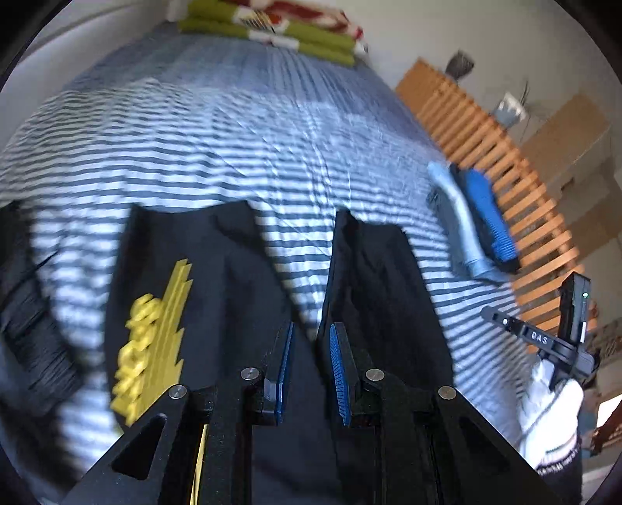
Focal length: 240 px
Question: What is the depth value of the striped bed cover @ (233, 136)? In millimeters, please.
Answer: approx. 356 mm

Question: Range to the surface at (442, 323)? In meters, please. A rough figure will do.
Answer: approx. 0.36 m

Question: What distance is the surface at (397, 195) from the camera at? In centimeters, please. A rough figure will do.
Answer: approx. 46 cm

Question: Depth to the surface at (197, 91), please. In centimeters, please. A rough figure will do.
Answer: approx. 39 cm

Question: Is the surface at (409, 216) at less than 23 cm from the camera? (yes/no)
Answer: no

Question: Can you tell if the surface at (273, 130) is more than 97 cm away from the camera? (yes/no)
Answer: no

